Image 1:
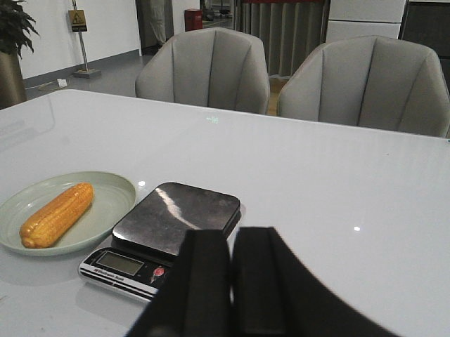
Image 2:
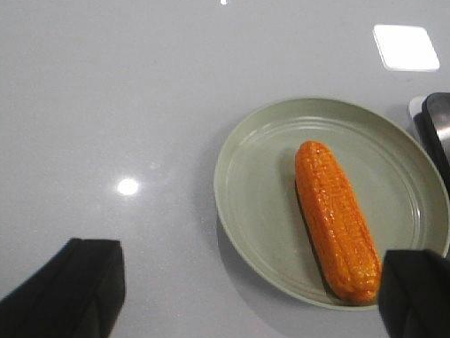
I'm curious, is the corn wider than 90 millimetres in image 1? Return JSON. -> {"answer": false}
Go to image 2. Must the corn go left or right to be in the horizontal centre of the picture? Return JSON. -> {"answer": "left"}
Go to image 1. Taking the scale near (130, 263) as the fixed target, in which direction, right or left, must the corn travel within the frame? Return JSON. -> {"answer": "right"}
